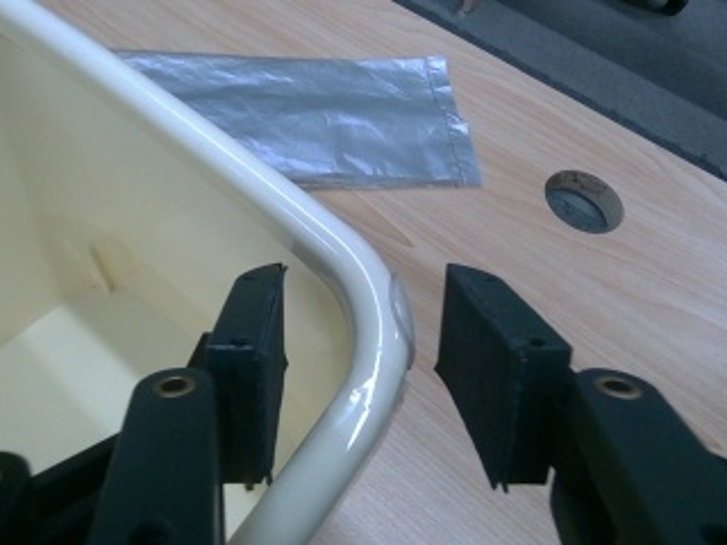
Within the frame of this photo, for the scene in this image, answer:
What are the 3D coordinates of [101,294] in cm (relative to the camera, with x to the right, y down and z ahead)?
(-12.9, 1.1, 23.1)

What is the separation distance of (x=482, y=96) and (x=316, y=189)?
149 mm

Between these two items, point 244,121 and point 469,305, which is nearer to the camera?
point 469,305

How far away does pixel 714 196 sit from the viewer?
0.338 metres

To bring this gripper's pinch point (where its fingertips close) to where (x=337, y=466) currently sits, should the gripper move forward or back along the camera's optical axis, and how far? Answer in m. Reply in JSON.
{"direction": "back", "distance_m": 0.037}

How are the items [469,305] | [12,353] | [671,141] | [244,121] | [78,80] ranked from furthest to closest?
[671,141] > [244,121] > [12,353] > [78,80] > [469,305]

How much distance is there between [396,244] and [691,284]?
0.171 m

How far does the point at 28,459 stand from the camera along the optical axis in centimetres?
19.1

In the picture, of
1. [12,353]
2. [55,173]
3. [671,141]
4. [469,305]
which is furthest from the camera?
[671,141]

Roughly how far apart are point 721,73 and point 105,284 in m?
1.761

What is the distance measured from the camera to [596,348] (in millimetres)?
266

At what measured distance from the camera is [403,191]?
29.9 cm

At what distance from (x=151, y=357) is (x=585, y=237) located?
0.250 metres

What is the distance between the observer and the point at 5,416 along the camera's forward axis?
0.197m

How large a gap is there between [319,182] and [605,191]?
18.3 cm

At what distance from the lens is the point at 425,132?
1.036 feet

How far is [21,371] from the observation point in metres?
0.207

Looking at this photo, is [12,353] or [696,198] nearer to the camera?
[12,353]

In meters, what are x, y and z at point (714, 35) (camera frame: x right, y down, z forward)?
(1.039, -0.708, 1.555)

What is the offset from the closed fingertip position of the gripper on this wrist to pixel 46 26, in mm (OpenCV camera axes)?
(-85, -73, 13)

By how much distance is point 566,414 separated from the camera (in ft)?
0.237

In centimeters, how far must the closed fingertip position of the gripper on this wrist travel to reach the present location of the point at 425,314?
15.1

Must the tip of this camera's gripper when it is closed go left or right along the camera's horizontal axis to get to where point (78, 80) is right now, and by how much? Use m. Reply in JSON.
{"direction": "left", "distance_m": 0.072}

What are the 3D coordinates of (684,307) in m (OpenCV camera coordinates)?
(0.177, 0.019, 0.288)

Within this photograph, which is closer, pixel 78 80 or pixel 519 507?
pixel 78 80

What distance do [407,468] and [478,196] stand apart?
16.6 cm

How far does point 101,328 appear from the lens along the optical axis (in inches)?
8.78
